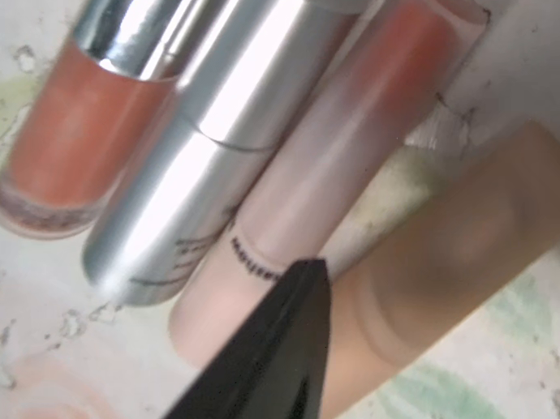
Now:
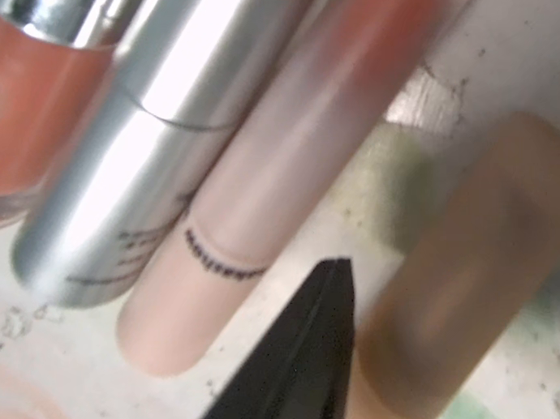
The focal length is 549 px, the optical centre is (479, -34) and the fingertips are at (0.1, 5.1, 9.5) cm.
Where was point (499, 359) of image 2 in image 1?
[503, 359]
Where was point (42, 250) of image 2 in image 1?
[108, 255]
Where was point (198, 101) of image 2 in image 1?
[245, 126]
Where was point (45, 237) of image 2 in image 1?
[111, 244]
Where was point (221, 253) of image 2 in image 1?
[263, 258]
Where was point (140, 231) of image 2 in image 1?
[193, 239]
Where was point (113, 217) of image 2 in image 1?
[170, 226]
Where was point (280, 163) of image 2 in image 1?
[314, 180]
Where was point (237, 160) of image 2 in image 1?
[277, 177]
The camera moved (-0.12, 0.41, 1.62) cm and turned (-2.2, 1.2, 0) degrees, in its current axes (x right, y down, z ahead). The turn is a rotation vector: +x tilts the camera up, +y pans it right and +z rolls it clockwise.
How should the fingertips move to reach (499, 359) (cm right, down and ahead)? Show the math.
Match in image 1: (503, 359)
Lens distortion: small, but non-square pixels can throw off triangulation
Depth ≈ 11.0 cm
Right of the camera ≈ 0.4 cm
Down from the camera ≈ 7.4 cm
Offset = (right, down, depth) - fingertips = (0.4, 7.4, 11.0) - (0.1, 5.1, 9.5) = (0.3, 2.3, 1.5) cm
Between the fingers? no
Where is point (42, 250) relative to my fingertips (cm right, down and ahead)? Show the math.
Match in image 1: (108, 255)
Lens distortion: small
With the camera's turn undone = (108, 255) rotated by (2.2, -1.2, 0) degrees = (98, 233)
Shift in x = 98 - 42 = 56 px
Pixels from centre = 98 - 479 = -381 px
Depth = (focal length * move right - pixels from centre * move ahead) / shift = (549 * (-0.12) - (-381) * 1.62) / 56 = (-65.88 - (-617.22)) / 56 = 551.34 / 56 = 9.8 cm
Right of the camera ≈ -7.9 cm
Down from the camera ≈ 4.8 cm
Offset = (right, down, depth) - fingertips = (-7.9, 4.8, 9.8) - (0.1, 5.1, 9.5) = (-8.0, -0.3, 0.3) cm
Between the fingers? no
